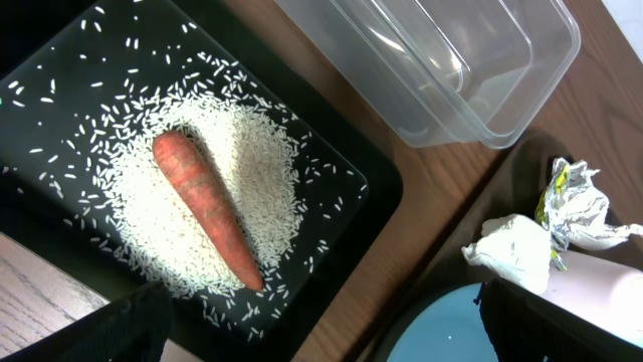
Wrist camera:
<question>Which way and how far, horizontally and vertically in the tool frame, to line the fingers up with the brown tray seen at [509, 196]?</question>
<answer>right: 19 cm and down: 9 cm</answer>
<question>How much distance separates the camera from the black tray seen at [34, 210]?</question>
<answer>21 cm</answer>
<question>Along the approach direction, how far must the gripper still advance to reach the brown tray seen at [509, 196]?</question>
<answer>23 cm</answer>
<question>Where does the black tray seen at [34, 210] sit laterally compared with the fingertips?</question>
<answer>left: 19 cm</answer>
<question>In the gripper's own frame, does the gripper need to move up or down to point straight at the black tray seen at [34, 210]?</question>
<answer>down</answer>
